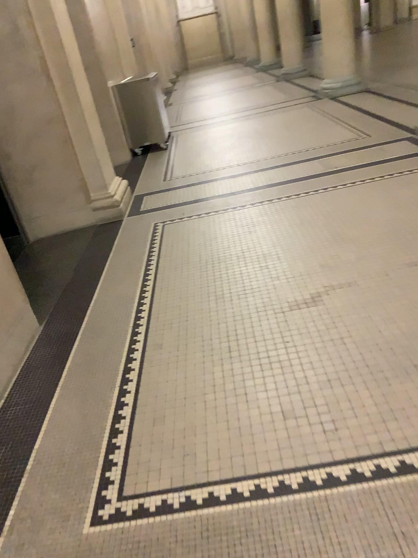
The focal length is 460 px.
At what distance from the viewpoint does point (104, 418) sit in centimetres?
197

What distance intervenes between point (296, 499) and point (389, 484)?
0.97 feet

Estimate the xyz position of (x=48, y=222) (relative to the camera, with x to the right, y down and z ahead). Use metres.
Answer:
(-1.50, -0.47, 4.30)

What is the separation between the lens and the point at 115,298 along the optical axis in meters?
2.94

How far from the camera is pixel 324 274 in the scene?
2684 millimetres

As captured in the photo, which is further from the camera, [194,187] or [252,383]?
[194,187]

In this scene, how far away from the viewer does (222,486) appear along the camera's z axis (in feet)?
5.10

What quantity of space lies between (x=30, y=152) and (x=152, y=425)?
3010mm

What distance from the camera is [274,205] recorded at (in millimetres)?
3910

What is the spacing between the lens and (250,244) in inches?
129

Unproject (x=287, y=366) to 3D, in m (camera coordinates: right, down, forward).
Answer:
(0.35, 0.41, 2.04)

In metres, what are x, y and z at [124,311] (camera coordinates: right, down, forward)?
(-0.50, 0.23, 2.76)

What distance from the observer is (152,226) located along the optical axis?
4016 millimetres

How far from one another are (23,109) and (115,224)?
1.23 m

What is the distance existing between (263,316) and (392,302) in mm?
642

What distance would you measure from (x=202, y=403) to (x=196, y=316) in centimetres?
70

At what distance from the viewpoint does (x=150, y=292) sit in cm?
292

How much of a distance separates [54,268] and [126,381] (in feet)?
5.75

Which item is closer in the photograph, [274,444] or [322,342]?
[274,444]

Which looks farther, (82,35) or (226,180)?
(226,180)

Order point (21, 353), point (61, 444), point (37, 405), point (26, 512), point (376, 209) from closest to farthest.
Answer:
point (26, 512) < point (61, 444) < point (37, 405) < point (21, 353) < point (376, 209)

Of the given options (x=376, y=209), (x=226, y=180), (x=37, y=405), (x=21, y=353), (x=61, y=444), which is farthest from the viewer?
(x=226, y=180)

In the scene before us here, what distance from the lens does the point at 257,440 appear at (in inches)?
66.7
